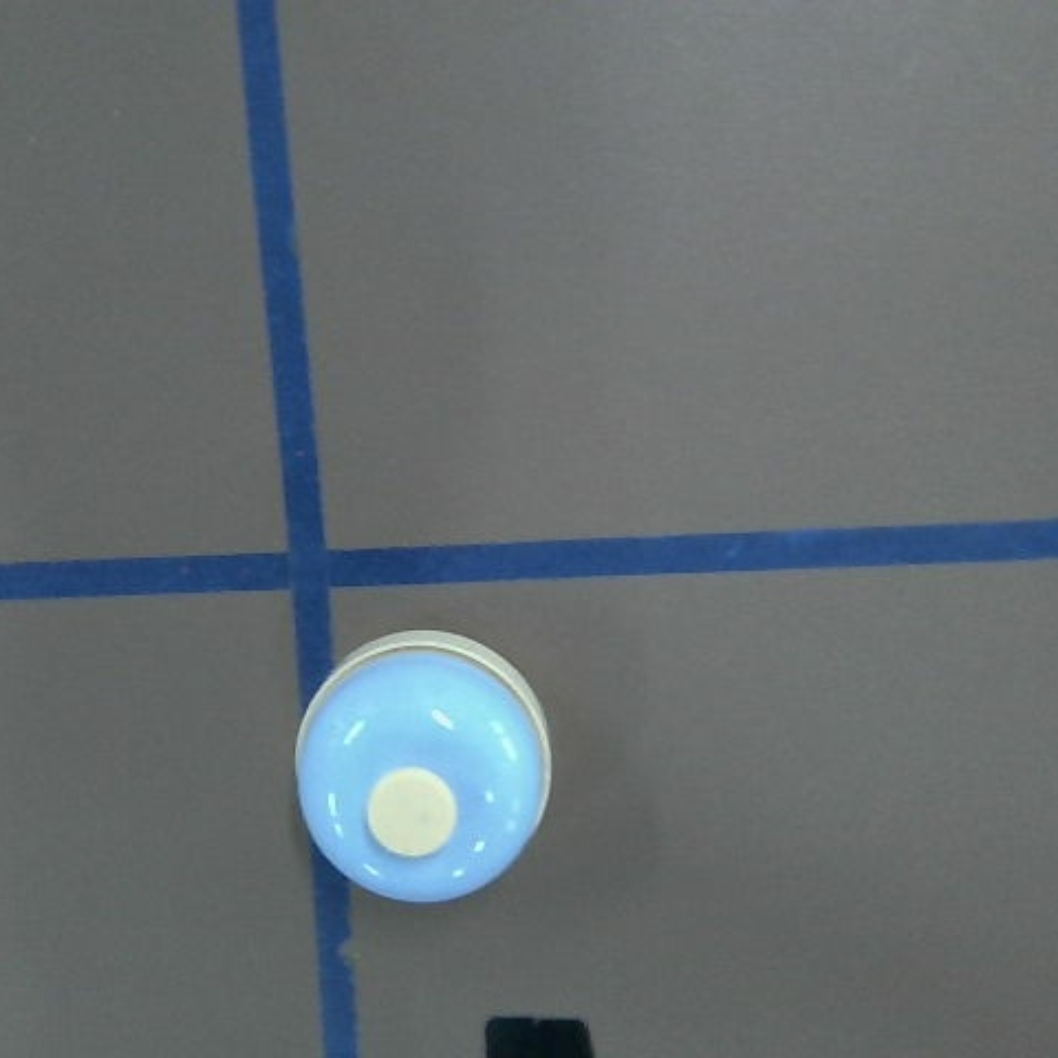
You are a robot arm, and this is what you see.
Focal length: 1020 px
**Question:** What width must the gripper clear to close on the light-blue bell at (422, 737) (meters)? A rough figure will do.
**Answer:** In reality, the light-blue bell at (422, 737) is 0.06 meters wide.

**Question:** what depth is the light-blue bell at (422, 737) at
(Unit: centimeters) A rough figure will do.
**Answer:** Along the camera's viewing axis, the light-blue bell at (422, 737) is 24 centimeters out.

